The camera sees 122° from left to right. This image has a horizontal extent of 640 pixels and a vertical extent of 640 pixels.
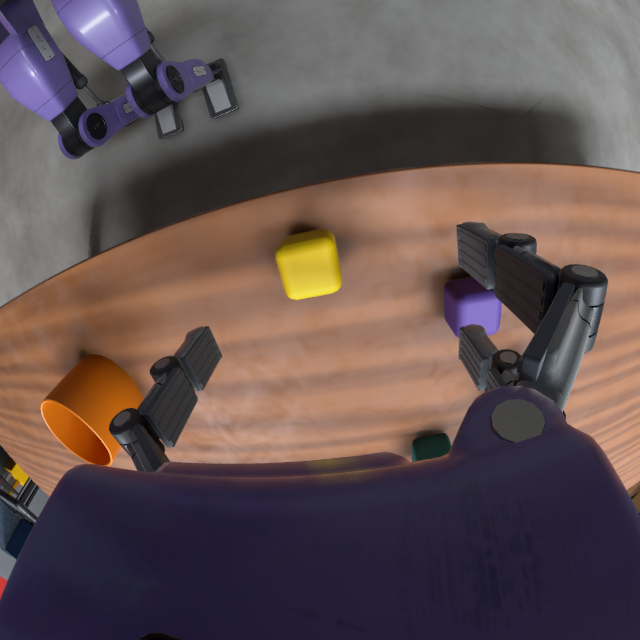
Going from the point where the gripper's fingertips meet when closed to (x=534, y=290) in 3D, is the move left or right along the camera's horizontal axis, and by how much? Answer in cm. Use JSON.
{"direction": "right", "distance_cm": 5.5}

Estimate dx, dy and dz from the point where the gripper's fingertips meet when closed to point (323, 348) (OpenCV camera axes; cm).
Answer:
(-0.3, 2.5, 11.6)

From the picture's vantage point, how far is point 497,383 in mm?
105

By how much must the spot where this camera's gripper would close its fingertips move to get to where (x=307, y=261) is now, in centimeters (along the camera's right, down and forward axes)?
(-1.4, -3.7, 3.9)

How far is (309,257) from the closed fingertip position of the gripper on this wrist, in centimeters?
5.6

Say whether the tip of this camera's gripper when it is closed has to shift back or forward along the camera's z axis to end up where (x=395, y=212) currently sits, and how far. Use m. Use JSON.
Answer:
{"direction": "forward", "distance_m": 0.059}

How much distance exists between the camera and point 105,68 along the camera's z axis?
64.6cm

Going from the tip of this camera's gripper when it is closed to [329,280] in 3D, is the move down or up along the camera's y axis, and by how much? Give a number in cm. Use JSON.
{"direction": "up", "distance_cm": 2.5}

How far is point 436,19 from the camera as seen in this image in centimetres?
58.4

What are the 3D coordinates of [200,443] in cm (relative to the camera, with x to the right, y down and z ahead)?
(-15.3, 15.8, 33.9)

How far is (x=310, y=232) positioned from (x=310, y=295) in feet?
0.15

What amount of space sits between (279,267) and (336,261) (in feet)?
0.12

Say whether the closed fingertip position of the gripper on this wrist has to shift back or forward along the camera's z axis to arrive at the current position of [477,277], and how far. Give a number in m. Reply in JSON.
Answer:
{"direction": "back", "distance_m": 0.038}

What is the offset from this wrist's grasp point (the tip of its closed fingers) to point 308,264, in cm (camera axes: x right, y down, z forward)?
(-1.4, -3.5, 4.0)

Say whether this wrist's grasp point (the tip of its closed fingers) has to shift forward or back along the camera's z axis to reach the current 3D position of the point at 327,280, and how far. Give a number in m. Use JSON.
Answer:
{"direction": "forward", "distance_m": 0.044}

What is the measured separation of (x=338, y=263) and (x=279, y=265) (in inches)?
1.51

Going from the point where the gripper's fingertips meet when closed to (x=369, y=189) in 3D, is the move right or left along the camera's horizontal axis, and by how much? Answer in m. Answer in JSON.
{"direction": "right", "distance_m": 0.029}

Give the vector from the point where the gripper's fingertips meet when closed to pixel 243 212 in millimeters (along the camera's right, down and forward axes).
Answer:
(-64, -80, 63)

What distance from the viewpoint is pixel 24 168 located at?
0.80 meters

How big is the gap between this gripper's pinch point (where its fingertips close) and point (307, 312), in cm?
10.2
